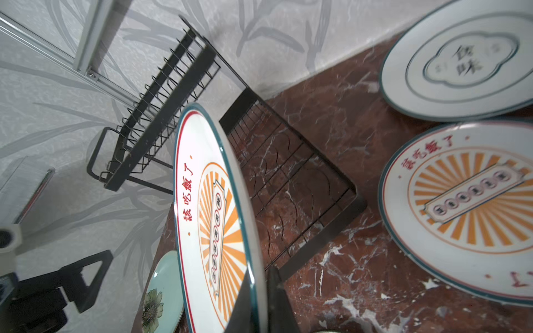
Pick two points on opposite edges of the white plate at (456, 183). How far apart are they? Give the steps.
True size ≈ 17.7 cm
Edge pixels: (455, 124), (455, 286)
Size in pixels = 286 - 124 = 162 px
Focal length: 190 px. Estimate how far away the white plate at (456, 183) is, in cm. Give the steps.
Distance = focal length · true size / size in pixels = 190 · 17.7 / 162 = 20.8 cm
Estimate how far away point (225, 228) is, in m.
0.141
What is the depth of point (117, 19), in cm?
45.9
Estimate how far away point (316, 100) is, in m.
0.425
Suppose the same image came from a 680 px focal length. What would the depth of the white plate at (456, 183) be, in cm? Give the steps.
Distance = focal length · true size / size in pixels = 680 · 17.7 / 162 = 74.3 cm
